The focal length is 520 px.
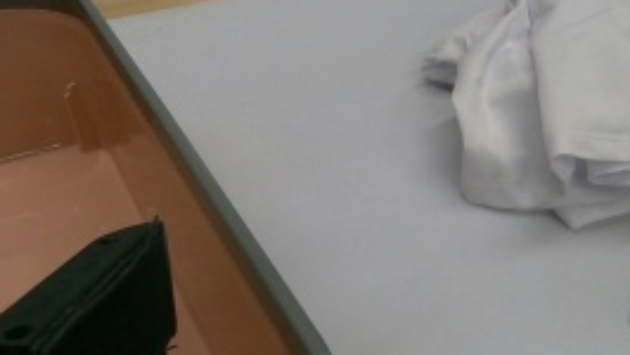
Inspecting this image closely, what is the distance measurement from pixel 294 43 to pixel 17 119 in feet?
0.667

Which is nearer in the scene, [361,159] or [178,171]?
[178,171]

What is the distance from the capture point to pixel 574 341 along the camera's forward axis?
0.690 ft

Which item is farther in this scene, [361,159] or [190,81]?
[190,81]

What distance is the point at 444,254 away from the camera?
0.247 meters

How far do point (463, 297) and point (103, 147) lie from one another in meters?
0.207

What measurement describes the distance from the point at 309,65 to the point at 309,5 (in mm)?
102

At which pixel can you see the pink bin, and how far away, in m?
(235, 270), 0.140 m

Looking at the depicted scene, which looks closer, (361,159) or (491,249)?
(491,249)

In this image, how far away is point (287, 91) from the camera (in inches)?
13.92

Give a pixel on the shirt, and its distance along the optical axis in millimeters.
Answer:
(605,105), 251 millimeters

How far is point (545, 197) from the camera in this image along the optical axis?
259mm

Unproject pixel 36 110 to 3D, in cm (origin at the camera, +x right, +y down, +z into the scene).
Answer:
(-14.3, -3.4, 27.7)

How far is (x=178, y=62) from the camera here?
375 millimetres

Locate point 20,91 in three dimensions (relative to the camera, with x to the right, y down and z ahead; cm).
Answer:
(-14.7, -4.3, 26.8)

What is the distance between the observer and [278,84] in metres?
0.360

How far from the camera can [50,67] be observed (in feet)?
0.872

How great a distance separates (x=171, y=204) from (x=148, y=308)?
0.108m

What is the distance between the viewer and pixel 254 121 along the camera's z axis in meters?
0.326
